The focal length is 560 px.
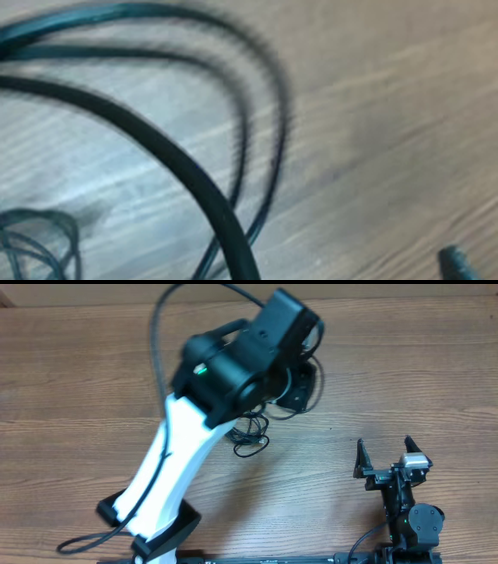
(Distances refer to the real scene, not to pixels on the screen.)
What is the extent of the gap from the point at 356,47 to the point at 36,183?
304 millimetres

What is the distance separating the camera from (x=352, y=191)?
1.637 ft

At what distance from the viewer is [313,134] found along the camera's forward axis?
1.647ft

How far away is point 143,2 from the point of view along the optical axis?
493 mm

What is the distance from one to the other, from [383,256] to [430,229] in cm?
5.5

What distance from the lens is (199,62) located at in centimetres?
49.3

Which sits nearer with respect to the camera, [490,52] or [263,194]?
[263,194]

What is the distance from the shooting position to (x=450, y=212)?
1.693 feet

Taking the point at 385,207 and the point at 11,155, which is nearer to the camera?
the point at 11,155

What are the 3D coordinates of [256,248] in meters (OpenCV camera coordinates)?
(0.007, 0.092, 0.470)

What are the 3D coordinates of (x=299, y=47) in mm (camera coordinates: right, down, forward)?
(47, -83, 517)

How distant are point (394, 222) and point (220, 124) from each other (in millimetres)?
181

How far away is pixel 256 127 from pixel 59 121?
161 mm

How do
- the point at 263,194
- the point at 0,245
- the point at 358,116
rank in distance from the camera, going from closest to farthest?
the point at 0,245 → the point at 263,194 → the point at 358,116

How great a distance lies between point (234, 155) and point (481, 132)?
0.819 feet

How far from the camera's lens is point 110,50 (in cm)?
47.8

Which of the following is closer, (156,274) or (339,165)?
(156,274)

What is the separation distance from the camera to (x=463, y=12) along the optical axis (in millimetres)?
564

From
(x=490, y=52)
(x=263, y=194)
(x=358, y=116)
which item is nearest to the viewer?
(x=263, y=194)

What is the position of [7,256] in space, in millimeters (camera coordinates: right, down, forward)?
(-183, 89, 427)

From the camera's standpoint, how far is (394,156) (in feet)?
1.690

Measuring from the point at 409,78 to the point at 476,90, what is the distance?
7.4 cm

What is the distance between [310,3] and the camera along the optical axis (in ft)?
1.732
